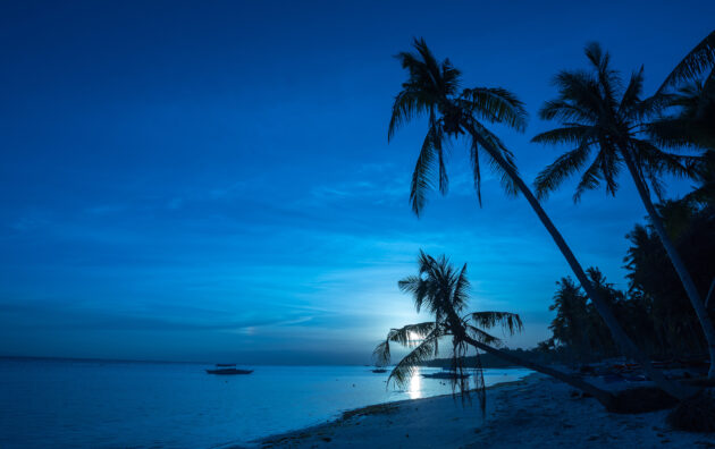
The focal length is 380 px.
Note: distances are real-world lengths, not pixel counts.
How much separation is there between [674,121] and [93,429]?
33.6 meters

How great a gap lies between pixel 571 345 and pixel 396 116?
226ft

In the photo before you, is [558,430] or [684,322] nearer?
[558,430]

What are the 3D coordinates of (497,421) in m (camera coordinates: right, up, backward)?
(5.53, -7.77, -15.13)

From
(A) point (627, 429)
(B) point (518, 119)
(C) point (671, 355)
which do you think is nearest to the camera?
(A) point (627, 429)

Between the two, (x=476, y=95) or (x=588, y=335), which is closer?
(x=476, y=95)

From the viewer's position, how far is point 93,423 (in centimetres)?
2616

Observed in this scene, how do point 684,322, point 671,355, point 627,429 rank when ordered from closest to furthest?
point 627,429
point 684,322
point 671,355

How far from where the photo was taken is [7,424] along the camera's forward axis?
24234 mm

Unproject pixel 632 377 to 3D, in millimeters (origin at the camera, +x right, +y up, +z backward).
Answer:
(14788, -8202, -20609)

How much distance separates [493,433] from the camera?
42.7 feet

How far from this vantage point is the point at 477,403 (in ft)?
78.6

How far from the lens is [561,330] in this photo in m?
60.5

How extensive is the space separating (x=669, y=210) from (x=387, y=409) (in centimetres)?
2136

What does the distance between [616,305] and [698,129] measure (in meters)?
45.3

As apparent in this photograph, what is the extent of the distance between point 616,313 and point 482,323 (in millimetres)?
47033

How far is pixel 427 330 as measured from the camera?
42.8 ft

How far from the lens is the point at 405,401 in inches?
1307

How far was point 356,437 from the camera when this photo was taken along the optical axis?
667 inches

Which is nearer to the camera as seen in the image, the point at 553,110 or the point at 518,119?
the point at 518,119

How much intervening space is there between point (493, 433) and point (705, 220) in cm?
2317

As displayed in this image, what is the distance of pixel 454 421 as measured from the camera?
58.3ft

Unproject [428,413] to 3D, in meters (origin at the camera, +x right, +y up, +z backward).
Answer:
(4.08, -10.86, -22.05)
